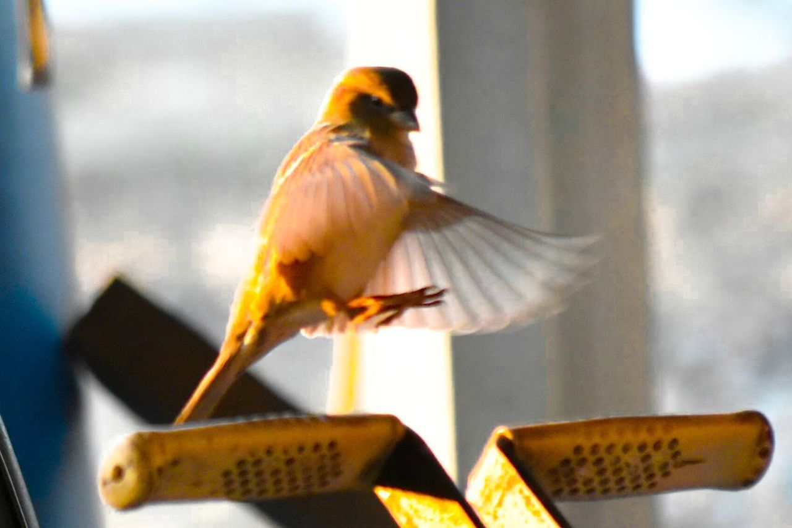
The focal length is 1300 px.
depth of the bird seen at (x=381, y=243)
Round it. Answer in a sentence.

From the lens, the bird seen at (x=381, y=243) is about 47cm away.

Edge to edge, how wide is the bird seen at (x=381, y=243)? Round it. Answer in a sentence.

Measured across, the bird seen at (x=381, y=243) comes to 12cm.

